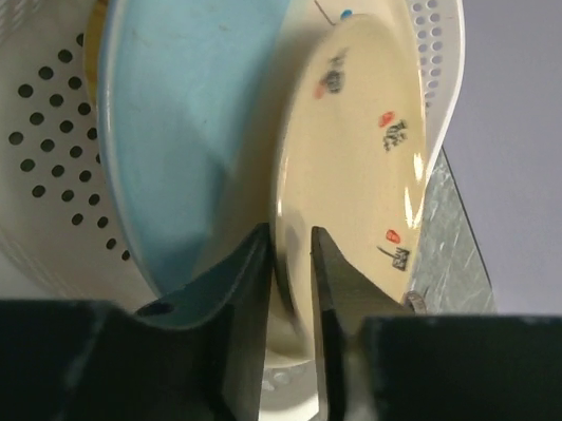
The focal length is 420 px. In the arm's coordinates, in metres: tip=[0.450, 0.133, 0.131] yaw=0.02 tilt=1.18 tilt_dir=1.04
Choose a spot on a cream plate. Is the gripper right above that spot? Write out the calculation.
Cream plate: at (351, 171)
Spot straight below the gripper: (257, 231)
Gap right in the image ~ 0.060 m
Gap up in the image ~ 0.026 m
Image right, in the arm's axes = (cos(yaw), sin(yaw)) = (cos(0.02), sin(0.02)) = (1.000, 0.020)
Image up, in the arm's axes = (-sin(yaw), cos(yaw)) = (-0.020, 1.000)
Move = gap right * image right + gap up * image up = 0.060 * (1.000, 0.020) + 0.026 * (-0.020, 1.000) = (0.059, 0.027) m
Target = tip + move = (0.450, 0.133) + (0.059, 0.027) = (0.509, 0.160) m
Length of the move = sqrt(0.059**2 + 0.027**2) = 0.065 m
Lined up (within 0.02 m)? 0.065 >= 0.02, so no
